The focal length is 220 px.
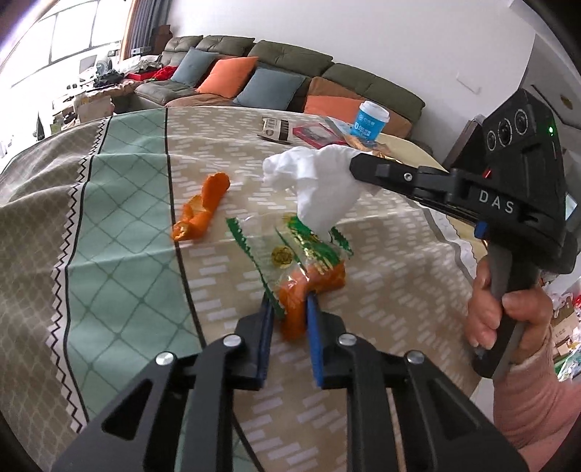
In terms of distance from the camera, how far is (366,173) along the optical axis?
0.13 metres

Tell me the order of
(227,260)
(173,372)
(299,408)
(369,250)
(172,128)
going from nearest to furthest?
1. (173,372)
2. (299,408)
3. (227,260)
4. (369,250)
5. (172,128)

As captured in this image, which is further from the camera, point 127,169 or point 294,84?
point 294,84

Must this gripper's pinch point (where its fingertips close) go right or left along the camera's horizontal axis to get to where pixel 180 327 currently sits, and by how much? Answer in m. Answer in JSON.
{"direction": "left", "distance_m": 0.057}

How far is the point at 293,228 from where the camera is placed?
127 mm

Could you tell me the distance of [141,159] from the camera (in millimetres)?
161

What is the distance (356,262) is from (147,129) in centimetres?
27.0

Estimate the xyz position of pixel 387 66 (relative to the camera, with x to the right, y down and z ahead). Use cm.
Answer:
(65.6, -119.2, 106.3)

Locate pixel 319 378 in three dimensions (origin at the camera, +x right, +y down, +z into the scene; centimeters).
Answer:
(1.0, 4.7, 6.6)

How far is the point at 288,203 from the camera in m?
0.19

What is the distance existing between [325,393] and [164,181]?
0.634 ft

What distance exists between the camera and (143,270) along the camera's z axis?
0.353 feet

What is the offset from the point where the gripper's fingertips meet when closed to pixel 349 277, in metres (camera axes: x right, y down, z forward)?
(0.041, -0.009, 0.022)

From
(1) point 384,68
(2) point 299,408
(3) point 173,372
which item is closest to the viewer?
(3) point 173,372

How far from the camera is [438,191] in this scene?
9.4 cm

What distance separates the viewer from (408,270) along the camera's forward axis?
0.17 meters

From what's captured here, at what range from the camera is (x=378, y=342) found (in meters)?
0.13

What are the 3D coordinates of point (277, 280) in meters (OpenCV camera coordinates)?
(-0.007, 0.020, 0.117)

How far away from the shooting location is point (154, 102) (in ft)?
3.96

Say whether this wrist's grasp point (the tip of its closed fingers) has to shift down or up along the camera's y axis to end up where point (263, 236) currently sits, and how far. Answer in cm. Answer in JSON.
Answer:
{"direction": "up", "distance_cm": 3.8}

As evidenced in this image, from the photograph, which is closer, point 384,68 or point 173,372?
point 173,372

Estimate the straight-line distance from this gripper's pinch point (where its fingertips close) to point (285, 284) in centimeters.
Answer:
1.9

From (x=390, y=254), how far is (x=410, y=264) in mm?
21

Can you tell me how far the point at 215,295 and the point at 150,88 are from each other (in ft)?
6.63

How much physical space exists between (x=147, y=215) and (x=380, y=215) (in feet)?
0.69

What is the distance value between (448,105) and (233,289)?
66.28 inches

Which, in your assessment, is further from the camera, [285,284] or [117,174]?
[117,174]
